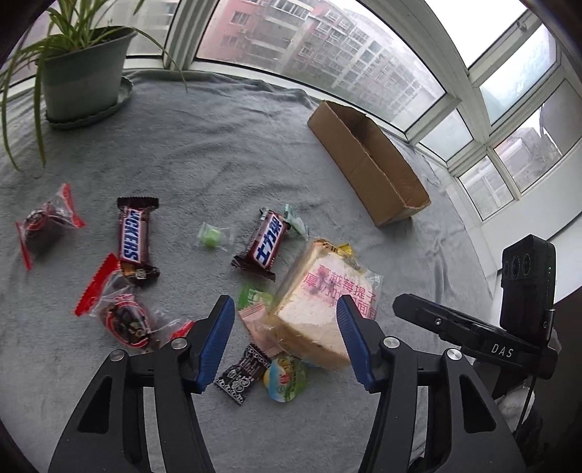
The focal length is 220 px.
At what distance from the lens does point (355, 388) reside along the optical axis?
0.627 ft

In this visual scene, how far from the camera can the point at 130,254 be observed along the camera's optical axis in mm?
140

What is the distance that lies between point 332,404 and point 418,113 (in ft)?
3.140

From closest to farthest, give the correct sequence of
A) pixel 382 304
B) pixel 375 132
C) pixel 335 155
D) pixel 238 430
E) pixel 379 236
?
pixel 238 430 → pixel 382 304 → pixel 379 236 → pixel 335 155 → pixel 375 132

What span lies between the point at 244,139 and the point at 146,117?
145 millimetres

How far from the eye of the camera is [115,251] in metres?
0.147

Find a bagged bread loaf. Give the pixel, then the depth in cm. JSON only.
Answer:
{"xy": [320, 302], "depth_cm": 17.3}

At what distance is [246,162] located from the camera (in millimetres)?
264

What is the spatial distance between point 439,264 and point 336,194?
0.292 meters

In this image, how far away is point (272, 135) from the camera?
1.053 feet

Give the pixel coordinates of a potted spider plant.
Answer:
[84,80]

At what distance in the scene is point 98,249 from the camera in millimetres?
139

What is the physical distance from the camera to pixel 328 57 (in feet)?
1.322

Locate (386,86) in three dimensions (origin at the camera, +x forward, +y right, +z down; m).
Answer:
(0.525, 0.309, -0.486)

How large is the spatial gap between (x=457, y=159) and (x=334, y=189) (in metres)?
1.360

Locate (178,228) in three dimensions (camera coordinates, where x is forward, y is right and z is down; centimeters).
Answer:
(18.7, -9.9, -1.3)

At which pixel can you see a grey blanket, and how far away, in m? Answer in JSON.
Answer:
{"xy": [182, 153], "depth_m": 0.224}

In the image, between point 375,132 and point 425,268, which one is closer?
point 425,268

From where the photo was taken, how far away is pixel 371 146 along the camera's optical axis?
459mm

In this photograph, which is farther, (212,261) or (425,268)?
(425,268)
